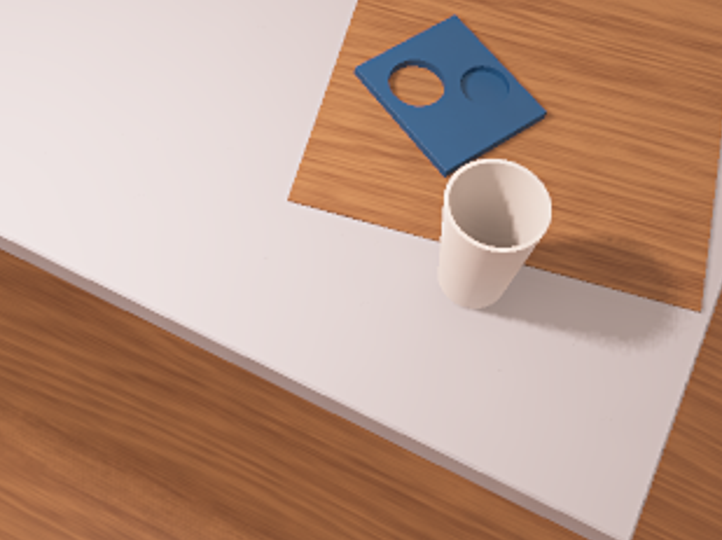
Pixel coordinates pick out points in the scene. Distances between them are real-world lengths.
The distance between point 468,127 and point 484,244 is 4.2 inches.
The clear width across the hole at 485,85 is 1.6 inches.
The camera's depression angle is 61 deg.
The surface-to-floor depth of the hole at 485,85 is 0.3 inches.
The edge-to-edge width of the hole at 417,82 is 1.8 inches.
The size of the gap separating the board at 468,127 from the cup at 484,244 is 2.4 inches.
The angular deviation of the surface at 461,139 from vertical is 90 deg.
